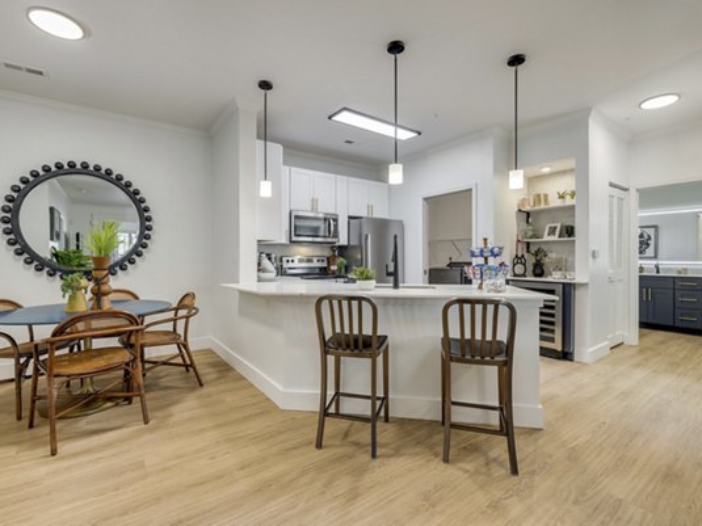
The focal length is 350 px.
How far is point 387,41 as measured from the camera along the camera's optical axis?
8.52ft

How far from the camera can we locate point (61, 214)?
11.6 feet

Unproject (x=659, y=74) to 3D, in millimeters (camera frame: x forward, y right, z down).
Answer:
(3153, 2709, -1664)

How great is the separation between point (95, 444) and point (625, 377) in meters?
4.50

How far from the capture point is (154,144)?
403 cm

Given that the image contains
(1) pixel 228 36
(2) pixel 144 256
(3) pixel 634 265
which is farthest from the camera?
(3) pixel 634 265

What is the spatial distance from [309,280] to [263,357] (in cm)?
181

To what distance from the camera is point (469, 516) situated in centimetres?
160

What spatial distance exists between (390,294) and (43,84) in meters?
3.65

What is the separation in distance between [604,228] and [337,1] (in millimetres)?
3857

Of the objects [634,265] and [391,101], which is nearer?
[391,101]

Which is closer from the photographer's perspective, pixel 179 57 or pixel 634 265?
pixel 179 57

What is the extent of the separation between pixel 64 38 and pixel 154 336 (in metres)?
2.38

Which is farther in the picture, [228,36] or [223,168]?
[223,168]

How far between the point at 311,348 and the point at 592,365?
318 centimetres

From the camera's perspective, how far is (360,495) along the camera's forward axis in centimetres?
173

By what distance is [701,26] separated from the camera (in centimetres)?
251

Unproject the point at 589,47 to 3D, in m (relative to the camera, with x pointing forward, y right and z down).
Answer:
(2.73, 1.83, -1.65)

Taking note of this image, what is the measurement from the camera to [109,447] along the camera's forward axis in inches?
83.8

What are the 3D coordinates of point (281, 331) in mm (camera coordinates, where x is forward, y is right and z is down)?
(2741, -554, 539)

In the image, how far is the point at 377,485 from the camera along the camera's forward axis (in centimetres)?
180

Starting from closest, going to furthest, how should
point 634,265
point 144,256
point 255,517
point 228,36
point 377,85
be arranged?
1. point 255,517
2. point 228,36
3. point 377,85
4. point 144,256
5. point 634,265

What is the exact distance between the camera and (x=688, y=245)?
19.4 feet
